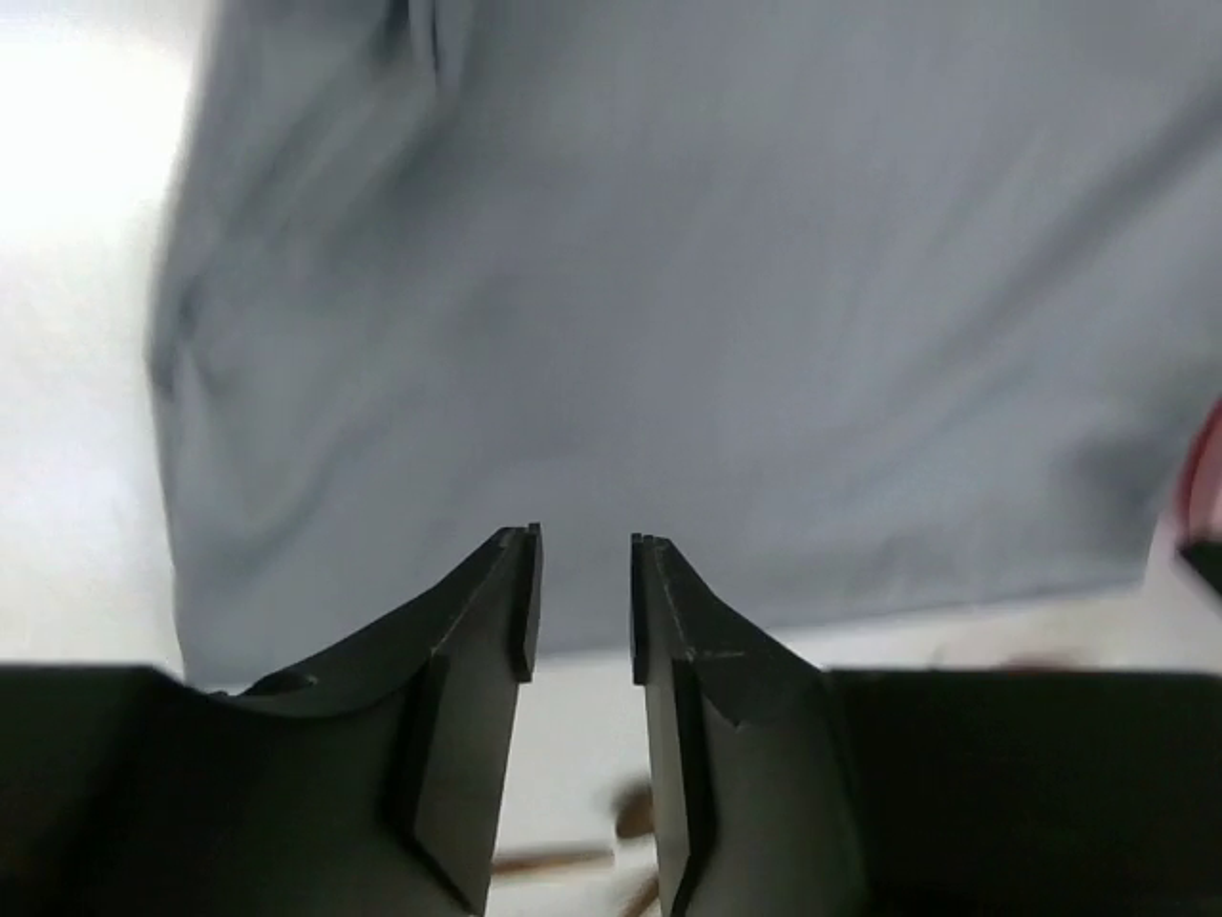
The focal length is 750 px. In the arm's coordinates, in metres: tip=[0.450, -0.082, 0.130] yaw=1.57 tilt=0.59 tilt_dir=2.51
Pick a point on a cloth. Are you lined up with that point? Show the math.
Cloth: pixel (829, 295)
Spot straight below the gripper: (469, 389)
Gap right in the picture ≈ 0.134 m
Gap up in the picture ≈ 0.022 m
Picture right, in the arm's axes = (cos(yaw), sin(yaw)) = (cos(1.57), sin(1.57)) = (0.001, 1.000)
Picture up, in the arm's axes = (-sin(yaw), cos(yaw)) = (-1.000, 0.001)
Move = gap right × picture right + gap up × picture up = 0.134 × (0.001, 1.000) + 0.022 × (-1.000, 0.001) = (-0.022, 0.134) m
Target = tip + move = (0.450, -0.082) + (-0.022, 0.134) = (0.428, 0.052) m
Length of the move = √((-0.022)² + 0.134²) = 0.136 m
Lined up (within 0.02 m)? 0.136 ≥ 0.02, so no
